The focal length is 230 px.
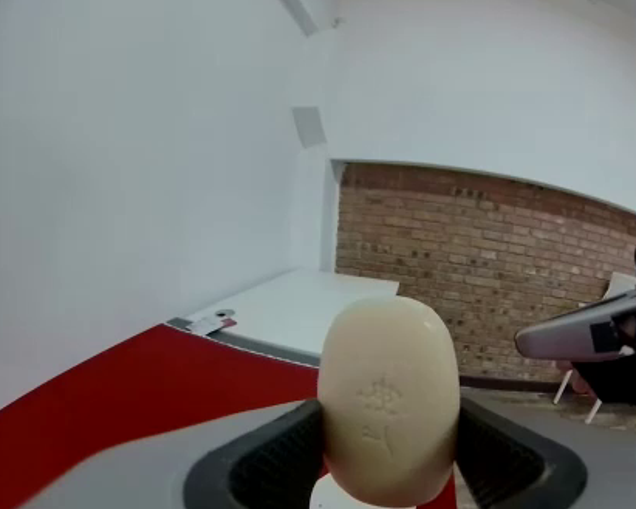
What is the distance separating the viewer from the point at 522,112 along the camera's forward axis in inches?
35.76

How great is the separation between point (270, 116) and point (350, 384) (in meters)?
1.22

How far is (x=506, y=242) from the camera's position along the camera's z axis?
1125 mm

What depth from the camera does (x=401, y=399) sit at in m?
0.06

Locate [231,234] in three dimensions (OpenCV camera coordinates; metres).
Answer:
(-0.341, -0.082, 0.951)

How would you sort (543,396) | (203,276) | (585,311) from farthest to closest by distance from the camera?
(543,396)
(203,276)
(585,311)

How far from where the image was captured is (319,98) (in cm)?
117.6

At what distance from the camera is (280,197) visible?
123.3cm

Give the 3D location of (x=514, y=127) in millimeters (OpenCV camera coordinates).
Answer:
(1015, -766, 940)

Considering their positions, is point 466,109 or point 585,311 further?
point 466,109

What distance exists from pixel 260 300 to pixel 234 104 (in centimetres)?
75.0

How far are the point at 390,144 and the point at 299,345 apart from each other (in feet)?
3.78

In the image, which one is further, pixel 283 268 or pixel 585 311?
pixel 283 268

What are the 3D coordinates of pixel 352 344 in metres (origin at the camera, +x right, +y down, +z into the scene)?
(0.011, 0.031, 0.077)

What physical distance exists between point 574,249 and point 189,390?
6.434ft

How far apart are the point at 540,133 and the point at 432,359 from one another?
160.4 cm

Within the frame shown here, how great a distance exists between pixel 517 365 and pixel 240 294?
71.29 inches

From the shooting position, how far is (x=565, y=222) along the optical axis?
3.102 feet

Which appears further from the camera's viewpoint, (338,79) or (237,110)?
(338,79)

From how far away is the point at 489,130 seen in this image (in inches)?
39.42

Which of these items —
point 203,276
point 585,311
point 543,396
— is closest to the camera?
point 585,311

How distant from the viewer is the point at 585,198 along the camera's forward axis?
2.841ft

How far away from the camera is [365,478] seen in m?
0.06
